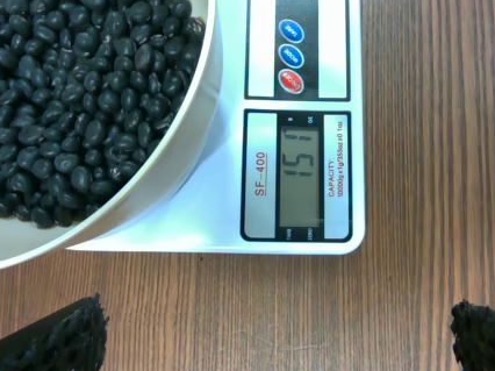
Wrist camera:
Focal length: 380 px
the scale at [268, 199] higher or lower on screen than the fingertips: higher
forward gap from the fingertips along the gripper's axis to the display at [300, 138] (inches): 4.6
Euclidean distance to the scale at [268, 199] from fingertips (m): 0.099
